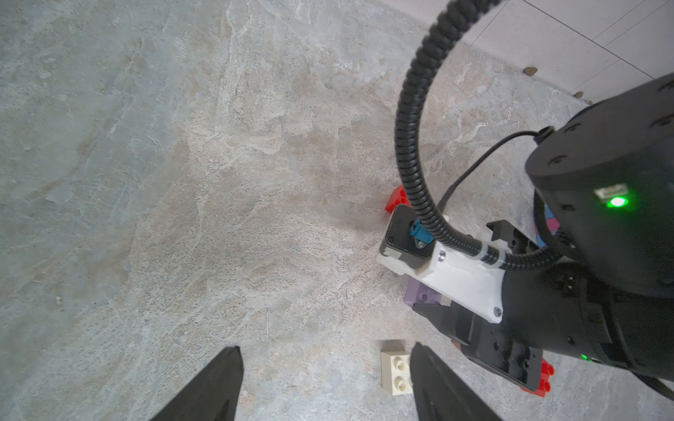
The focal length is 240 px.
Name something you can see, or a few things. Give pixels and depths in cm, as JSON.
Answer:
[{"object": "small cream square studded brick", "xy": [395, 372], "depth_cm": 21.8}]

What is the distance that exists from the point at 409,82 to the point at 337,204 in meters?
0.181

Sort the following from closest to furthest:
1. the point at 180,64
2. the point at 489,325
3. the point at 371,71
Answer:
the point at 489,325 < the point at 180,64 < the point at 371,71

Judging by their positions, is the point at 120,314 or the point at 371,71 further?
the point at 371,71

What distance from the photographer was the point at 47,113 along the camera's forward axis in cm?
19.7

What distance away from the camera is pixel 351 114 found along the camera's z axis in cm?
30.1

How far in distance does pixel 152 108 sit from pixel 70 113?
0.060m

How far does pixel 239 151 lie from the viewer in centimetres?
24.1

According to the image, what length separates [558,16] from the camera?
42.3cm

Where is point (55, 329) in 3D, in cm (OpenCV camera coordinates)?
(-19.2, 7.2, 16.5)

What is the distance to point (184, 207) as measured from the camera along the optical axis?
8.32 inches

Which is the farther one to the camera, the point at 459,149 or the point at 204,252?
the point at 459,149

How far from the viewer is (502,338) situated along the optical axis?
0.167 metres

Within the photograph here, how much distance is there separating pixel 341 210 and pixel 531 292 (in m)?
0.168

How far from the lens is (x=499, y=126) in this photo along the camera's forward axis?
39.6 cm

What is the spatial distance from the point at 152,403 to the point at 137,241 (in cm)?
11.5

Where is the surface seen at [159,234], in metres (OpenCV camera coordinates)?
(-0.142, 0.011, 0.200)

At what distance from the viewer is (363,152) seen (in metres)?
0.291
